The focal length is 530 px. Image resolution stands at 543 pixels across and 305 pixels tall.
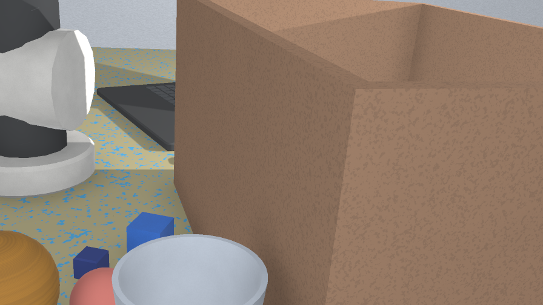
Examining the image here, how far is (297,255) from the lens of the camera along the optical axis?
0.853 ft

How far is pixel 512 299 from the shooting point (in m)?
0.272

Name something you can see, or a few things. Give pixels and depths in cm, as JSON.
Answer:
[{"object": "cube", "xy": [89, 261], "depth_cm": 42.8}]

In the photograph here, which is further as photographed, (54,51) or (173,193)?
(173,193)

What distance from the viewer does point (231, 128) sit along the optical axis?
367 millimetres

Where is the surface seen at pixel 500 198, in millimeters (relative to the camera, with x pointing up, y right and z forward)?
(-21, 105, 243)

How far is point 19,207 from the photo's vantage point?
54.2cm

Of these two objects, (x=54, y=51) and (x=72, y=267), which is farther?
(x=54, y=51)

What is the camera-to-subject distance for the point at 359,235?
0.224 meters

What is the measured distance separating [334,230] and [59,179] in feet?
1.425

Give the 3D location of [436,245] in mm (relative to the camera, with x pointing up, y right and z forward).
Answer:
(-42, 75, 241)

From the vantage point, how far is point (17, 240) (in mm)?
349

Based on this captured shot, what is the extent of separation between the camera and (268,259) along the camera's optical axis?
0.994 ft

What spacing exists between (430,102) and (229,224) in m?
0.210

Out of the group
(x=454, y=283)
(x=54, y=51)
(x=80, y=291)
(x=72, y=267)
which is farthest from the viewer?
(x=54, y=51)

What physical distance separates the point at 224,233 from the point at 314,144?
0.606 feet

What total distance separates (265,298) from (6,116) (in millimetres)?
385

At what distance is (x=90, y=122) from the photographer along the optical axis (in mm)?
804
